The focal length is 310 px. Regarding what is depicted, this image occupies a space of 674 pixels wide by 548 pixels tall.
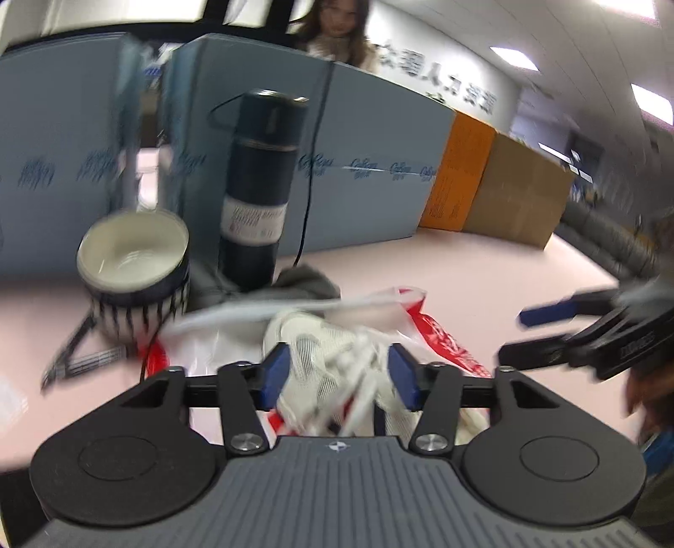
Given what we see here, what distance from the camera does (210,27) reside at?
0.268 meters

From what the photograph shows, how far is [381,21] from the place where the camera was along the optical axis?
11.127 feet

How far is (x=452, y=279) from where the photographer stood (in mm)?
538

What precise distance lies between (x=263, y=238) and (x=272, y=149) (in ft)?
0.296

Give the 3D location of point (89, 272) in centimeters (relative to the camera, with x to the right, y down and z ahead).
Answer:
(-21.8, -0.2, 21.5)

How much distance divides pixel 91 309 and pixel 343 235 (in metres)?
0.386

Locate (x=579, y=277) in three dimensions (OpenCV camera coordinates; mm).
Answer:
(788, 7, 806)

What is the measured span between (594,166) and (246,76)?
7227 mm

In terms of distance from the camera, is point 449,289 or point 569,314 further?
point 449,289

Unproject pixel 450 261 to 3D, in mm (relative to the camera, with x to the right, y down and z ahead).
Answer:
(226, -26, 604)

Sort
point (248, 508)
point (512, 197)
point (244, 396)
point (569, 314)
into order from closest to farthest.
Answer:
point (248, 508) < point (244, 396) < point (569, 314) < point (512, 197)

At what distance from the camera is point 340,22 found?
2.617 feet

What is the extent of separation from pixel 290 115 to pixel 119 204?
8.93 inches

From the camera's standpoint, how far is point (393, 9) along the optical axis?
331.3 cm

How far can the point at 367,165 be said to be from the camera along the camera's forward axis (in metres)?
0.457

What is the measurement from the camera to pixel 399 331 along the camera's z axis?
1.197 ft

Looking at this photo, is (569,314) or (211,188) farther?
(211,188)

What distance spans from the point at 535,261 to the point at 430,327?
0.619 m

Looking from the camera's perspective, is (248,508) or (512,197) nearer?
(248,508)

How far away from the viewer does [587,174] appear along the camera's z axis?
4828mm

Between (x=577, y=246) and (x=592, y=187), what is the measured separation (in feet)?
16.352

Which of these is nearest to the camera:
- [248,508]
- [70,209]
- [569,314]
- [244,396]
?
[248,508]

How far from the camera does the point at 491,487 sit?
0.141 ft
